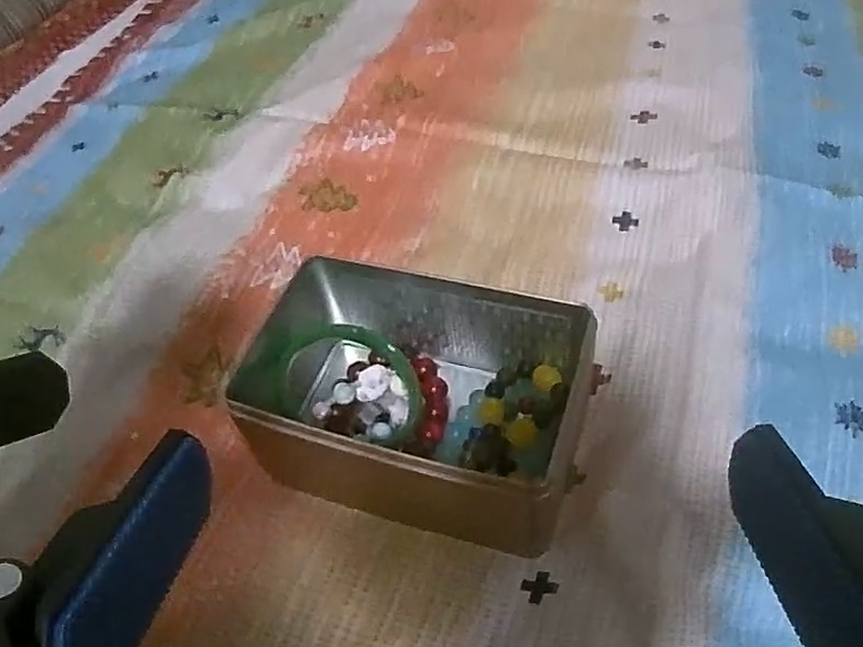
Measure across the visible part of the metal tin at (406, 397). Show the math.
Real size ≈ 11.0 cm
Endpoints: (381, 515), (432, 277)
Size in the image = sqrt((432 - 381)^2 + (515 - 277)^2) = 243 px
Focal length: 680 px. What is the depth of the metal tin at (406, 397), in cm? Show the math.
Distance from the camera = focal length * real size / size in the image = 680 * 11.0 / 243 = 30.8 cm
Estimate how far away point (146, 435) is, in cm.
31.0
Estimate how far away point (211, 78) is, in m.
0.559
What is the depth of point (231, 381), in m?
0.266
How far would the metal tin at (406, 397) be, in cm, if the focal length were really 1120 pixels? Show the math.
Distance from the camera = focal length * real size / size in the image = 1120 * 11.0 / 243 = 50.7 cm
